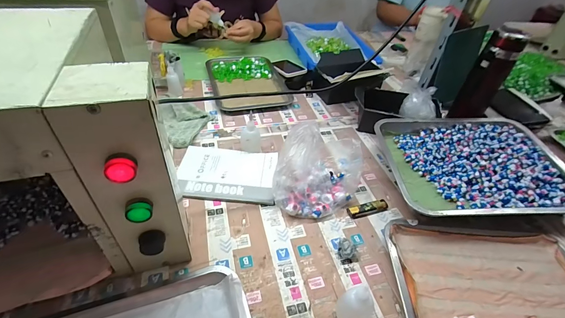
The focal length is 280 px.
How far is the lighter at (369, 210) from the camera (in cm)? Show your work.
Opposite edges: (348, 214), (387, 203)
Real span ~ 7.8 cm
Apparent span = sqrt((387 - 348)**2 + (214 - 203)**2) = 41 px
Distance = focal length * real span / apparent span = 280 * 7.8 / 41 = 53.3 cm
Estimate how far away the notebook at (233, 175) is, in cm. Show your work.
Opposite edges: (176, 171), (272, 179)
Real span ~ 19.6 cm
Apparent span = sqrt((272 - 176)**2 + (179 - 171)**2) = 96 px
Distance = focal length * real span / apparent span = 280 * 19.6 / 96 = 57.2 cm
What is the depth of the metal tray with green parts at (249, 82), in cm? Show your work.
Opposite edges: (211, 86), (283, 80)
Real span ~ 22.5 cm
Apparent span = sqrt((283 - 211)**2 + (86 - 80)**2) = 72 px
Distance = focal length * real span / apparent span = 280 * 22.5 / 72 = 87.5 cm
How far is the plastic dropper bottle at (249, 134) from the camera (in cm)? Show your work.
Opposite edges: (250, 111), (253, 152)
Real span ~ 9.0 cm
Apparent span = sqrt((253 - 250)**2 + (152 - 111)**2) = 41 px
Distance = focal length * real span / apparent span = 280 * 9.0 / 41 = 61.5 cm
